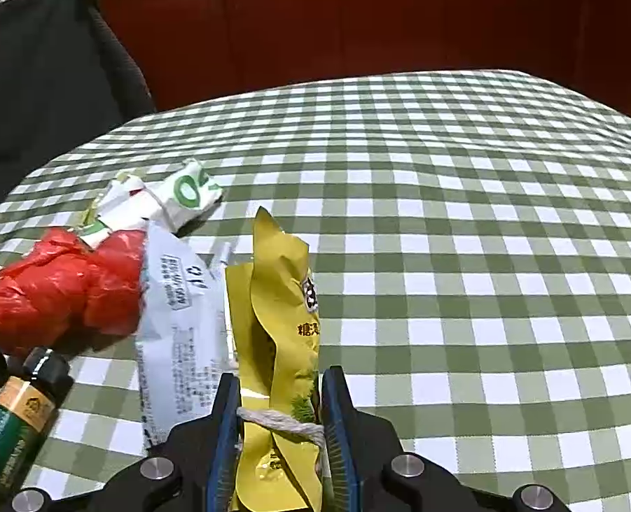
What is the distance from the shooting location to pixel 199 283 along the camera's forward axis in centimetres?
16.4

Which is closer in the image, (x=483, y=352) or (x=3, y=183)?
(x=483, y=352)

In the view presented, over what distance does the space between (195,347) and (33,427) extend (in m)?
0.080

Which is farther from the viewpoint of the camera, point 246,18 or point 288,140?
point 246,18

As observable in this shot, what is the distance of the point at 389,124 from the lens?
360 millimetres

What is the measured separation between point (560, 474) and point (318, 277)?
138 millimetres

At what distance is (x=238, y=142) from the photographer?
1.101ft

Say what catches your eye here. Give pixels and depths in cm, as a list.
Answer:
- checked table [518,299]: 18.4 cm
- yellow wrapper [277,340]: 11.4 cm

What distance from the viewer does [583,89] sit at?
151.6 cm

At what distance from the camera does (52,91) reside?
103.6 centimetres

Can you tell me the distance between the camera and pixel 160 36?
3.524ft

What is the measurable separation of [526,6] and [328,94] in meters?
1.367

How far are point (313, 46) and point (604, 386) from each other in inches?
50.80

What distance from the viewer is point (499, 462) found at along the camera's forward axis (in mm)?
128

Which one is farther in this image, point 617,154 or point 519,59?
point 519,59

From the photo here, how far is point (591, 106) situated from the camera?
15.94 inches

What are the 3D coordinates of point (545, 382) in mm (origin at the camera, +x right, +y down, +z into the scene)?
(94, 49, 150)

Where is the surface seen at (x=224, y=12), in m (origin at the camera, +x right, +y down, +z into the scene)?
(-0.249, -0.714, 1.086)
